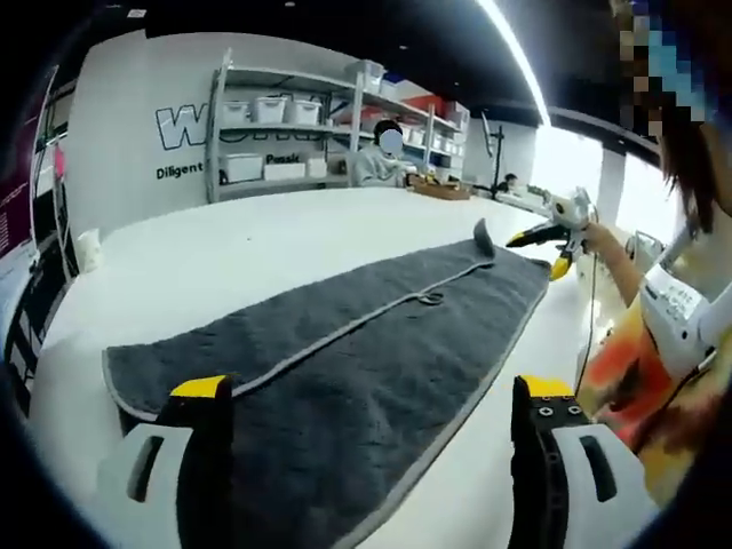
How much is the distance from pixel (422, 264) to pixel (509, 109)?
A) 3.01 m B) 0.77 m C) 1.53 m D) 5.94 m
D
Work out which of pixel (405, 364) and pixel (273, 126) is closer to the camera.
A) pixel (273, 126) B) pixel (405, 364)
B
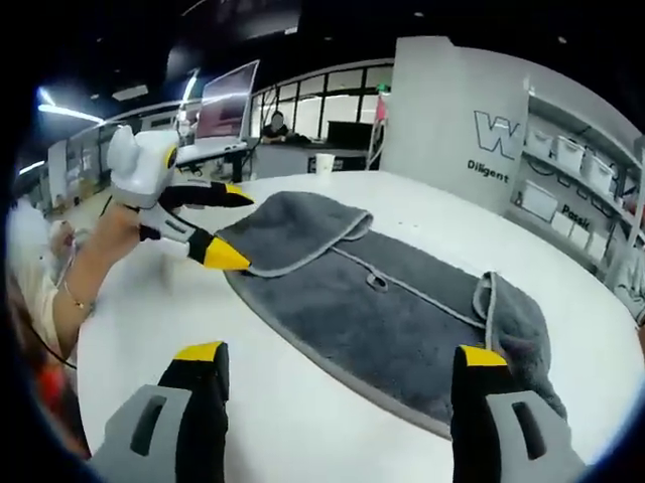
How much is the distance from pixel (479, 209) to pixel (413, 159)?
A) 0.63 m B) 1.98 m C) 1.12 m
B
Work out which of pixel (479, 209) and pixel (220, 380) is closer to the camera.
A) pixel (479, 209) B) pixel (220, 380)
B
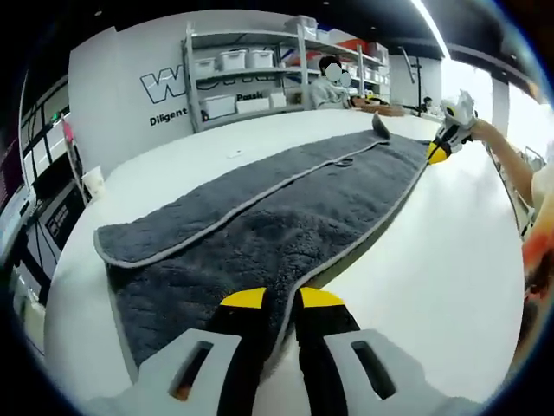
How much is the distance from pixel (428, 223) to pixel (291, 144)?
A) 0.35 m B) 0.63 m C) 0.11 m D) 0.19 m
A
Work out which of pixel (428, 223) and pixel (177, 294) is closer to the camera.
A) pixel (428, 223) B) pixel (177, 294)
B
